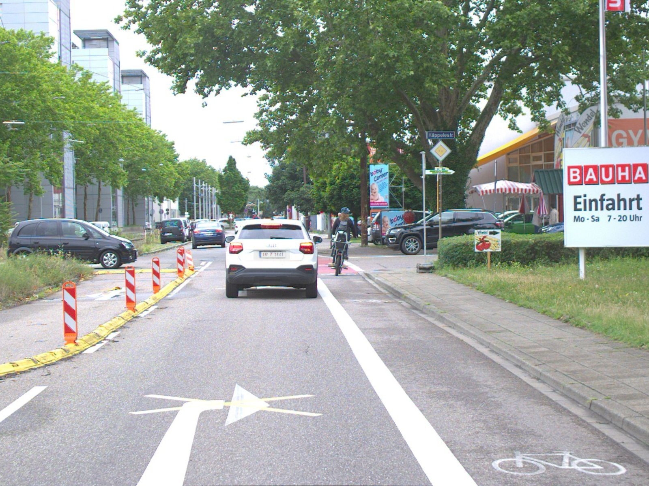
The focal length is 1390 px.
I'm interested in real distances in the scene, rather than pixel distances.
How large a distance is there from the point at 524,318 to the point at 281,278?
24.0ft

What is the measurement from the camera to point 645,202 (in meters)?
27.8

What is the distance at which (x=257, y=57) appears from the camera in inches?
2133

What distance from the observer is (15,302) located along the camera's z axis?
82.9ft

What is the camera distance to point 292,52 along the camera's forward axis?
60.6 m

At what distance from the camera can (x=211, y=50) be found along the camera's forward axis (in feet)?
174

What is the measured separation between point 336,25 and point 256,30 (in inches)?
142

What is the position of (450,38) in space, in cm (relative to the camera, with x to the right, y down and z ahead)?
(490, -795, 5431)

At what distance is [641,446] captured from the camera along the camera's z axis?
9489 mm

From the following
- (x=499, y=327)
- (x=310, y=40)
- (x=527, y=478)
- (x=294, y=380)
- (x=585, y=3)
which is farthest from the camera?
(x=310, y=40)

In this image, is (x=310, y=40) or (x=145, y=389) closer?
(x=145, y=389)

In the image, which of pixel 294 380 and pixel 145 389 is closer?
pixel 145 389

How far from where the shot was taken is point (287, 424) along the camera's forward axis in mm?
10303

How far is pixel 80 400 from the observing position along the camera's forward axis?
1170 cm

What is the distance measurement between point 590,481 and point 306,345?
852 centimetres

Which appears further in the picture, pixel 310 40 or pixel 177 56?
pixel 310 40

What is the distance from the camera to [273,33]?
55.2 meters

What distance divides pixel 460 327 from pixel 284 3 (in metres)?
33.8

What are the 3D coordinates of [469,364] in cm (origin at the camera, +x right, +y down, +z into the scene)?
(151, 125, 1447)

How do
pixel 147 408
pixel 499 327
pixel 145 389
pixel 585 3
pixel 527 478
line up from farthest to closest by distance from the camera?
pixel 585 3, pixel 499 327, pixel 145 389, pixel 147 408, pixel 527 478

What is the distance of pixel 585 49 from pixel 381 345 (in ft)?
129

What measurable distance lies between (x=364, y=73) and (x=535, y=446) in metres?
41.2

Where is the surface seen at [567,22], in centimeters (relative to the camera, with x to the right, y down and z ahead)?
(894, -806, 5123)
